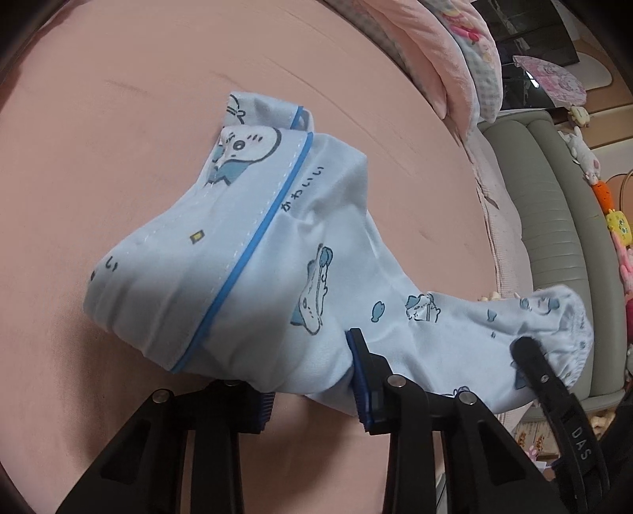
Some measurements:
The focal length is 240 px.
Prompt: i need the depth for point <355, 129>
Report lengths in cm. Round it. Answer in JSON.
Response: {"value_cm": 20}

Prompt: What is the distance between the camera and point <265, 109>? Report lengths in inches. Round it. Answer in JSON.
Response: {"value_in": 4}

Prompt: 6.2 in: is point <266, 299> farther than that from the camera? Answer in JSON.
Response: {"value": false}

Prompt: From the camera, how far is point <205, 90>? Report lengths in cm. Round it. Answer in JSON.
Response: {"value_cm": 11}

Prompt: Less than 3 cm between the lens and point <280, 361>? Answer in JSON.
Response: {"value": false}

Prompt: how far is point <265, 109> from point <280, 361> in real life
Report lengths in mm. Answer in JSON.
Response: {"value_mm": 102}

